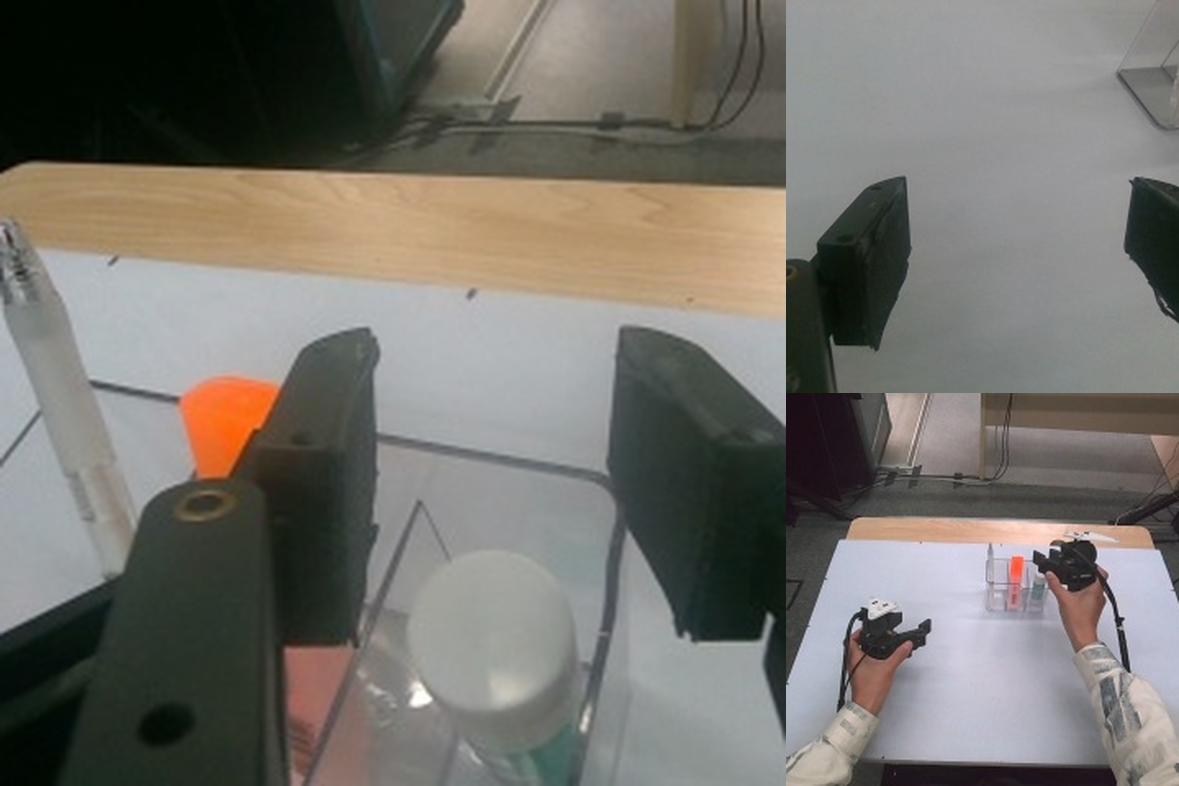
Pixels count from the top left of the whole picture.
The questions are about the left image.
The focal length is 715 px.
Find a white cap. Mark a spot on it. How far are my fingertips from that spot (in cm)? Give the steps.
Where the fingertips would meet: pixel (501, 434), depth ≈ 11.2 cm
White cap: pixel (496, 640), depth ≈ 10.7 cm
Forward = object depth − fingertip depth = 10.7 − 11.2 = -0.5 cm
Right of the fingertips ≈ -0.1 cm
Down from the fingertips ≈ 3.1 cm
Distance = √(forward² + right² + down²) = √((-0.5)² + (-0.1)² + 3.1²) = 3.1 cm
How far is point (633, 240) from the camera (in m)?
0.328
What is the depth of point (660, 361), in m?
0.093
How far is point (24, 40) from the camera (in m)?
1.228
